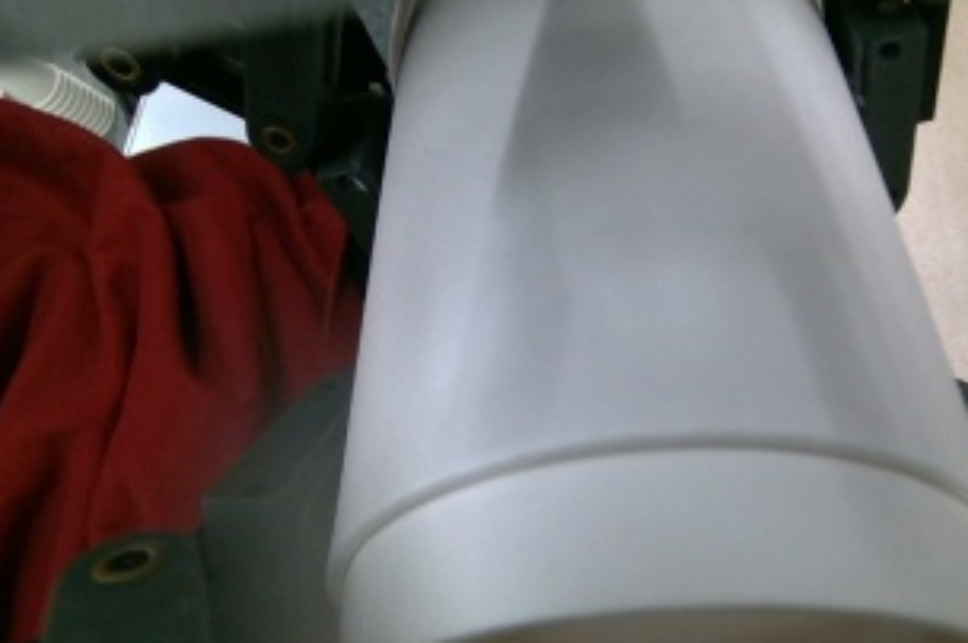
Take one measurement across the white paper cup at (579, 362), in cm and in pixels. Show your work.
Physical size ≈ 5.5 cm
Opposite edges: (358, 362), (947, 362)
Apparent size = 947 - 358 = 589 px
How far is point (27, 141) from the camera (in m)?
0.298
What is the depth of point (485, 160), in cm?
6.6
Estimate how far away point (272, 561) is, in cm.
6.7
